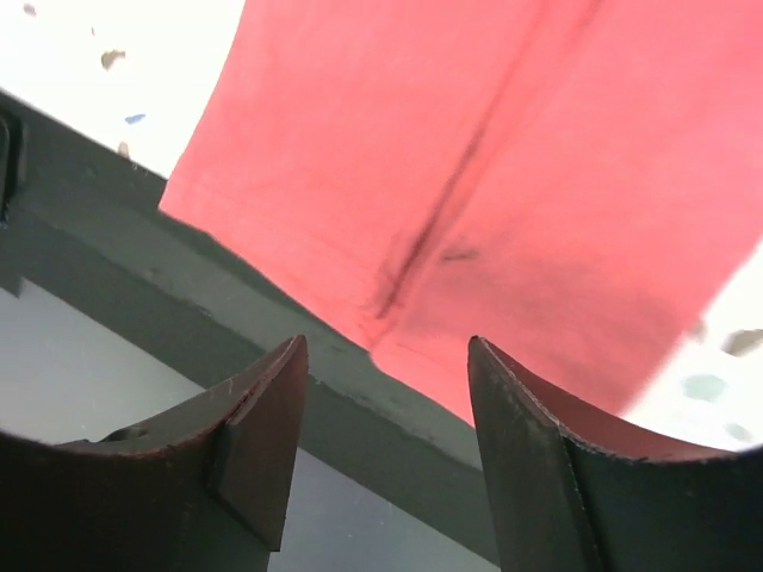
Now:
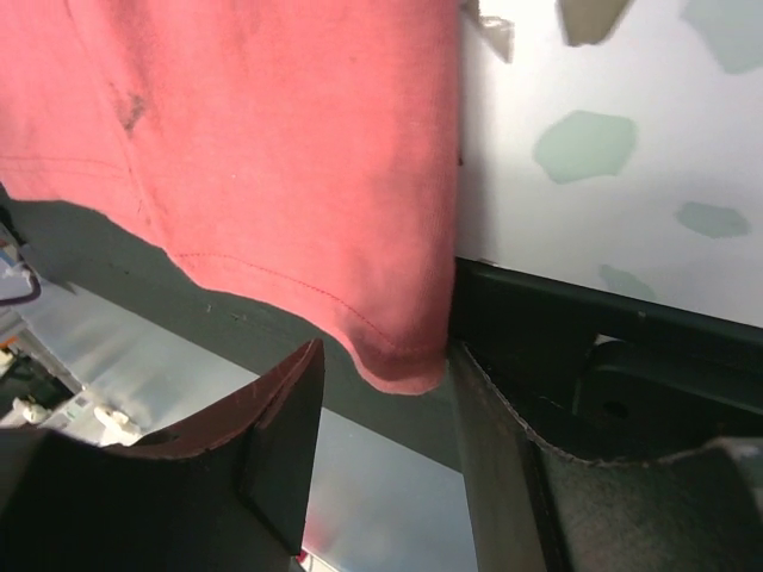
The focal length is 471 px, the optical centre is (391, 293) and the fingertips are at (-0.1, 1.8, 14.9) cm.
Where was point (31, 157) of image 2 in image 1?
[235, 200]
